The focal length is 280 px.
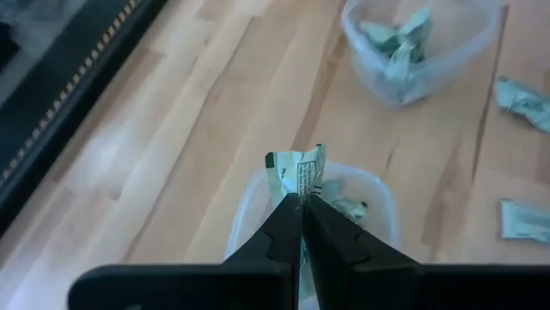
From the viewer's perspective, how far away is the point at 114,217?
0.24 metres

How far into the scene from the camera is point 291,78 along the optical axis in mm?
256

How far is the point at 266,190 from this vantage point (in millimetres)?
219

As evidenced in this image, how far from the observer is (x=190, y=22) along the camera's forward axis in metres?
0.32

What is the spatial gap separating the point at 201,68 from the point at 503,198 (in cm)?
27.6

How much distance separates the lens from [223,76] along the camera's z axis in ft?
0.91

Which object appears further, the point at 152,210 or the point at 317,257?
the point at 152,210

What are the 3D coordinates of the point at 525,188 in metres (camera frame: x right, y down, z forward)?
(0.161, 0.020, 0.179)

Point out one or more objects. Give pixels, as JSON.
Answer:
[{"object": "clear cup", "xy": [375, 221]}]

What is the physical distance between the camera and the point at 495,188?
18.3 centimetres

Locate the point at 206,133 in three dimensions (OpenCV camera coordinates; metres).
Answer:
(-0.064, -0.021, 0.253)

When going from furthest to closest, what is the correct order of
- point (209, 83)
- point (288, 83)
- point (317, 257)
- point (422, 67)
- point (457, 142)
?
point (209, 83)
point (288, 83)
point (457, 142)
point (422, 67)
point (317, 257)

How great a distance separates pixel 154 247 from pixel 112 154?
10.8 cm

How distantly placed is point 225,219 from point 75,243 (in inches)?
5.50

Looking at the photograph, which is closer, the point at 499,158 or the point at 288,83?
the point at 499,158

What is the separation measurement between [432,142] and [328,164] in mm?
78

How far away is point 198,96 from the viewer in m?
0.27

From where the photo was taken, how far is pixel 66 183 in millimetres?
267
